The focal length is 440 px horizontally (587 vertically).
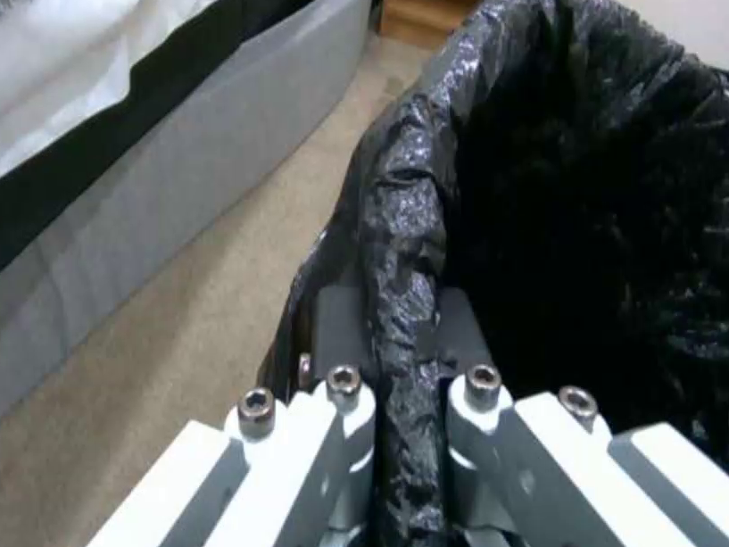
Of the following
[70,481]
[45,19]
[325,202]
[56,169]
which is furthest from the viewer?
[325,202]

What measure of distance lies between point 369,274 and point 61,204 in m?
0.413

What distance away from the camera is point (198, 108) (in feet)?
1.928

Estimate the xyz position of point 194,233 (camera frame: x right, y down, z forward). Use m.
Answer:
(-0.264, -0.047, 0.665)

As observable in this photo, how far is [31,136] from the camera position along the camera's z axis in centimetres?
31.3

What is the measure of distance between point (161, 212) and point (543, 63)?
541mm

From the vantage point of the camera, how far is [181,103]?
56.2 centimetres

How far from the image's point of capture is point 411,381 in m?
0.097

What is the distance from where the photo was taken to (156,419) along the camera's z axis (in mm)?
497

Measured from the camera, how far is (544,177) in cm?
19.3

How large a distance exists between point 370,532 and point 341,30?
0.927 meters

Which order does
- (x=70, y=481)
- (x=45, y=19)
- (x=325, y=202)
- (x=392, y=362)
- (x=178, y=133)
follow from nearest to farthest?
1. (x=392, y=362)
2. (x=45, y=19)
3. (x=70, y=481)
4. (x=178, y=133)
5. (x=325, y=202)

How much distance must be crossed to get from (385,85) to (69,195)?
2.748ft

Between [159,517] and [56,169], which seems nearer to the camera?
[159,517]

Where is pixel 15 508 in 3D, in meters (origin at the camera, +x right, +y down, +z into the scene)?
(-0.349, 0.176, 0.415)

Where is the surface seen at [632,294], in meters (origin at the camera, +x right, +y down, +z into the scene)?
(0.130, 0.008, 0.216)

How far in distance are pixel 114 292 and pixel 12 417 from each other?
5.89 inches

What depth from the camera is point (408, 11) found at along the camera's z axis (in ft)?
4.171

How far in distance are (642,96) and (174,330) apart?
0.549m

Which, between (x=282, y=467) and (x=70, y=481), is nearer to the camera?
(x=282, y=467)

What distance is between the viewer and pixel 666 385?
0.213 m

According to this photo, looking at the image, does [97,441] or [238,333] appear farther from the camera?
[238,333]

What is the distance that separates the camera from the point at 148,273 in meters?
0.601
